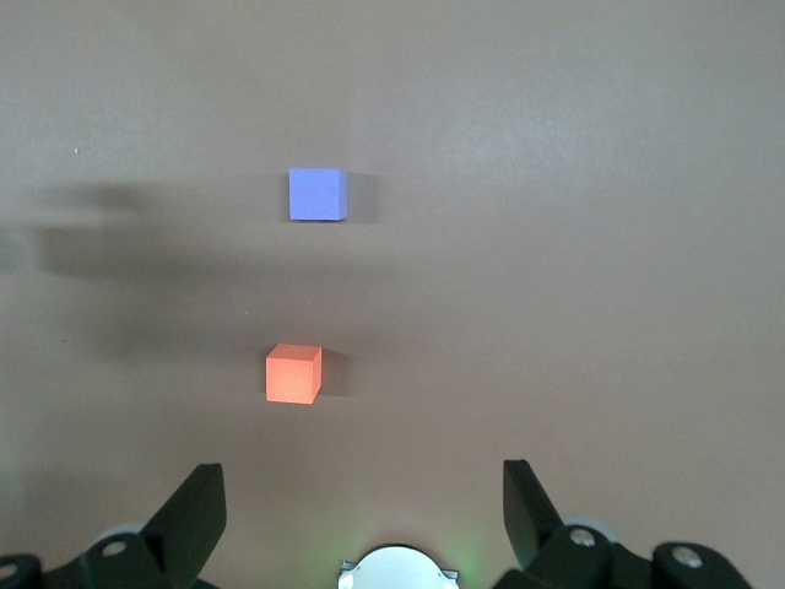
Where in the image can you see the purple block? If it isn't there, say "N/A". [317, 194]
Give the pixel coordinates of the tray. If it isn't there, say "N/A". N/A
